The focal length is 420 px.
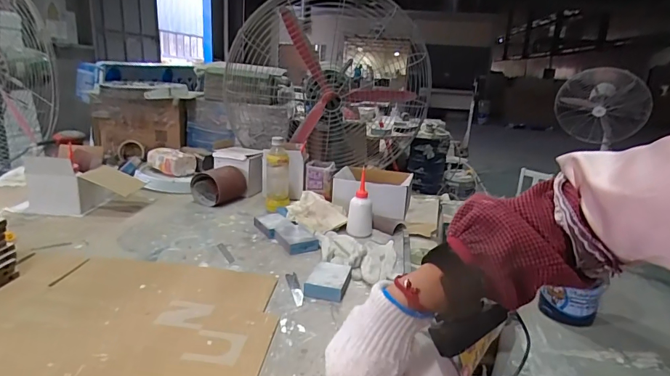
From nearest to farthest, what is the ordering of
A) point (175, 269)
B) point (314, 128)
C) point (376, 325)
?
point (376, 325) → point (175, 269) → point (314, 128)

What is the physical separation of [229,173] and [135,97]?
1.585 feet

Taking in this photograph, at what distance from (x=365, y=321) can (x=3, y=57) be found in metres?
1.509

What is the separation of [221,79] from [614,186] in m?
1.426

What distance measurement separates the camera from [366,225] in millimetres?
1054

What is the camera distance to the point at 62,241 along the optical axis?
905 millimetres

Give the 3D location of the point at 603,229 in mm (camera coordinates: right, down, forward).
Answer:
(205, 32, 320)

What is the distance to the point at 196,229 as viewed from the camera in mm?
1032

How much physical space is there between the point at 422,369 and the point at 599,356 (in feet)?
6.575

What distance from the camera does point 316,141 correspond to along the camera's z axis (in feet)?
4.993

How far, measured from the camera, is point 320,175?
1.264 metres

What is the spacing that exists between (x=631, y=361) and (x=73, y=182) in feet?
7.617

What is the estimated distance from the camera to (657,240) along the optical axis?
28.2cm

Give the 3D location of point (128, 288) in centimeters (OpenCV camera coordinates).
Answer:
(-35.9, 17.5, 73.2)

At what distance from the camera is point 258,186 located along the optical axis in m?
1.335

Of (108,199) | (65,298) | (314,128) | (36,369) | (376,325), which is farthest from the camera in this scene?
(314,128)

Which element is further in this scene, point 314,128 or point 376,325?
point 314,128

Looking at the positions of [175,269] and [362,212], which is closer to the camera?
[175,269]

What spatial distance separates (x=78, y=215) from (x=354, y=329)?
3.124ft

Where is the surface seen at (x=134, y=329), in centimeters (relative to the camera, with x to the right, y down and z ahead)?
(-29.9, 21.1, 62.6)

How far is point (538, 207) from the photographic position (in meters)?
0.368

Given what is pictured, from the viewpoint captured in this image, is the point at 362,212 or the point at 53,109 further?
the point at 53,109

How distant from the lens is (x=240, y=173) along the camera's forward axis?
1259mm
